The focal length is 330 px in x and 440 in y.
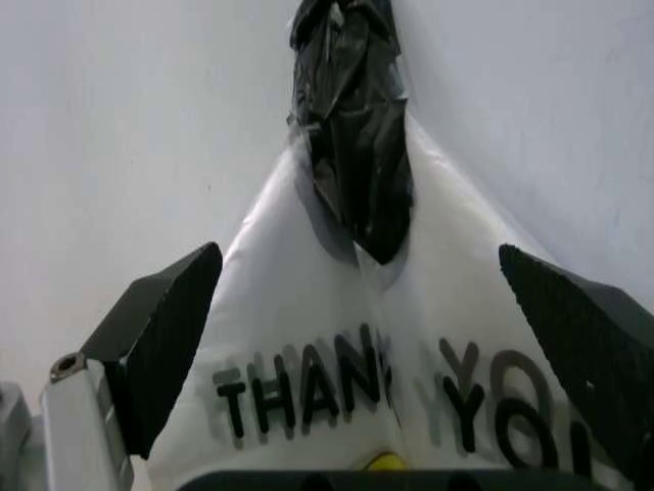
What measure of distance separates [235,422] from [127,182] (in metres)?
0.20

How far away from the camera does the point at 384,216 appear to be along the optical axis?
0.577 feet

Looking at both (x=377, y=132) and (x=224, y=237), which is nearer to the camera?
(x=377, y=132)

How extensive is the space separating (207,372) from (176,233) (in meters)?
0.12

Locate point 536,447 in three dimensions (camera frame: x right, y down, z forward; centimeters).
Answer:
(9.4, 6.6, 14.6)

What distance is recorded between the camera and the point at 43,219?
38.0cm

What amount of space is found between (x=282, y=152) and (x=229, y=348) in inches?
3.82

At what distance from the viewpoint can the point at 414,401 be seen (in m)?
0.19

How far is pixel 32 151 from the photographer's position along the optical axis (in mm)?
364

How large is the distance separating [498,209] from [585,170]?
41 mm

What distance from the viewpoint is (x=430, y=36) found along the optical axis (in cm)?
17.7

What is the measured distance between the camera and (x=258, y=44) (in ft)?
0.73

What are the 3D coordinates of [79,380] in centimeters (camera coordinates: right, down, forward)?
(-5.0, 2.0, 6.6)

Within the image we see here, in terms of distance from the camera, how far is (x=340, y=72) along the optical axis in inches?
6.81

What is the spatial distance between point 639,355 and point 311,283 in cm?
15.6

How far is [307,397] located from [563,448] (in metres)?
0.14

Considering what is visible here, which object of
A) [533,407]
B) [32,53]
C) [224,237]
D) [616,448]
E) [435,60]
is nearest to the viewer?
[616,448]

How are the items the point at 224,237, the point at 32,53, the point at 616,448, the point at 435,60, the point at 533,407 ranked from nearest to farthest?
the point at 616,448 → the point at 533,407 → the point at 435,60 → the point at 224,237 → the point at 32,53

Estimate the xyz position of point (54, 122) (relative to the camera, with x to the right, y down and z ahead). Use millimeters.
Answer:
(-276, -96, 335)

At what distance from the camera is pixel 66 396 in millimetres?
64

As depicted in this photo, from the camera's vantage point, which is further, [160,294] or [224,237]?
[224,237]

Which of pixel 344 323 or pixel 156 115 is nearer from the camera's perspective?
pixel 344 323

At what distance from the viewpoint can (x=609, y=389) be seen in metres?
0.07
